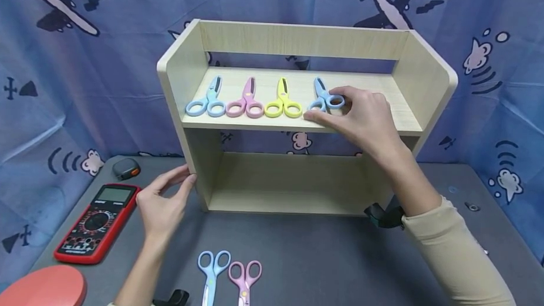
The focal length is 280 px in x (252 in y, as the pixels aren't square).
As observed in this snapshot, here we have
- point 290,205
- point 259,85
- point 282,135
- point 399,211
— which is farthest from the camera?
point 282,135

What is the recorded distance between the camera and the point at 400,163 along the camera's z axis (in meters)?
0.361

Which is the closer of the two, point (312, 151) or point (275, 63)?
point (275, 63)

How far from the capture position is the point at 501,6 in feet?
1.630

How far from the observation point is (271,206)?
2.123 ft

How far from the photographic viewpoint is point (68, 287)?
1.765ft

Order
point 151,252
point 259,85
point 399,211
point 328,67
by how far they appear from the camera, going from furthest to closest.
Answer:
point 328,67 > point 259,85 > point 151,252 > point 399,211

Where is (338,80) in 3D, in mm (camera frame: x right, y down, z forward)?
(130, -157, 533)

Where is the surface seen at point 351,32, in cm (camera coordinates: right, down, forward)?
(14.7, -24.8, 49.9)

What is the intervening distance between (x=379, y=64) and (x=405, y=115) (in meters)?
0.198

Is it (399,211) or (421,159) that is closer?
(399,211)

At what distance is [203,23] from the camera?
0.501 meters

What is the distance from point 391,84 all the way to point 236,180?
43.1 centimetres

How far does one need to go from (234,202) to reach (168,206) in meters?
0.189

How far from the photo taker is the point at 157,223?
0.481 meters

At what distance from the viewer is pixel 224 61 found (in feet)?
1.943

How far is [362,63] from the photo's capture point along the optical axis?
0.587m

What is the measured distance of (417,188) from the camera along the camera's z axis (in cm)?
35.5

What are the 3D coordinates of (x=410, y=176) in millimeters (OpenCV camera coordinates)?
(180, 34, 358)

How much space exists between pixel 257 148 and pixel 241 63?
0.274m

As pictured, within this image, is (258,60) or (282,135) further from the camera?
(282,135)

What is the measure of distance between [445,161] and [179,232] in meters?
0.716

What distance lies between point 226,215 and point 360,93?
1.382ft
